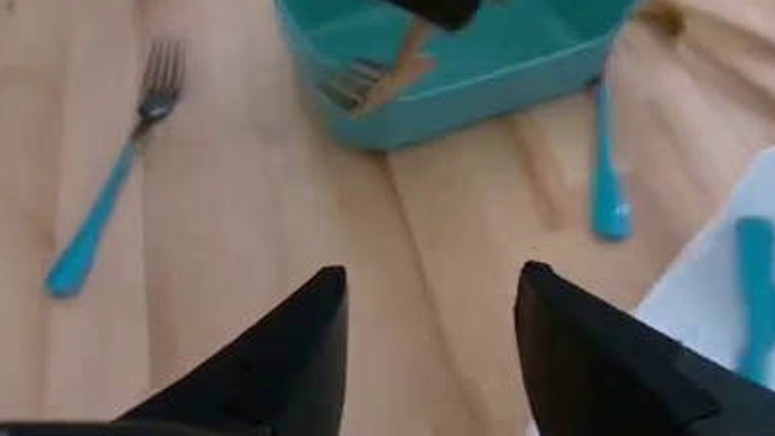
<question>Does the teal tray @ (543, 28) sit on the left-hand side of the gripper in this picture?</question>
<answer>Nope</answer>
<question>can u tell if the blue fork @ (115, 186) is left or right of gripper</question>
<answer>Left, as far as I can tell.</answer>
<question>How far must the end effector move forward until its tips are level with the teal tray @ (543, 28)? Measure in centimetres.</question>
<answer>Around 34.7 centimetres forward.</answer>
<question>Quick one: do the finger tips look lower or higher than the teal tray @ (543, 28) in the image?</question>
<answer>In the image, the finger tips appear lower than the teal tray @ (543, 28).</answer>
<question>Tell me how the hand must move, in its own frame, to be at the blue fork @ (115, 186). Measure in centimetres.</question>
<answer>It's 15.9 centimetres left, 7.3 centimetres down and 23.5 centimetres forward.</answer>
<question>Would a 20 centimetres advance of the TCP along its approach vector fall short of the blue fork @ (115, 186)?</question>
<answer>Yep</answer>
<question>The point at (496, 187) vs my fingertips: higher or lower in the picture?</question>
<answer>In the picture, the point at (496, 187) appears higher than the fingertips.</answer>
